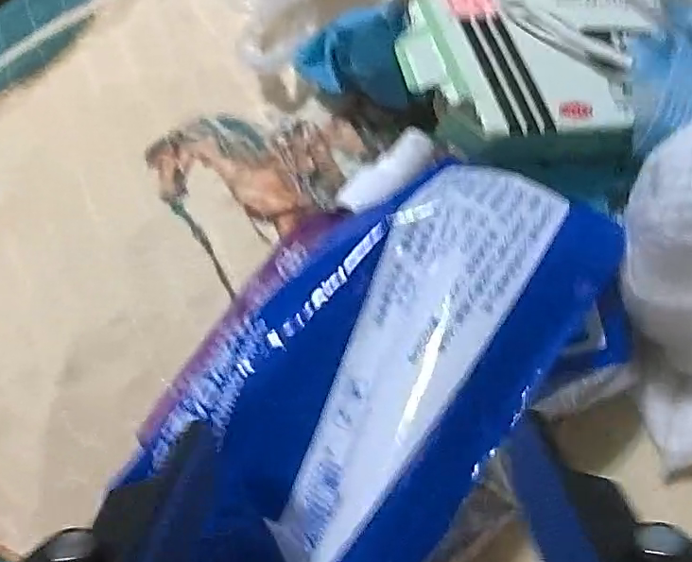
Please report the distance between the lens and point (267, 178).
Approx. 206 mm.
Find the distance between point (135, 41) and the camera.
Approx. 236 mm.
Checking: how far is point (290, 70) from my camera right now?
Approx. 222 mm.
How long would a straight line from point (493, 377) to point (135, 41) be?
Approx. 217 mm.
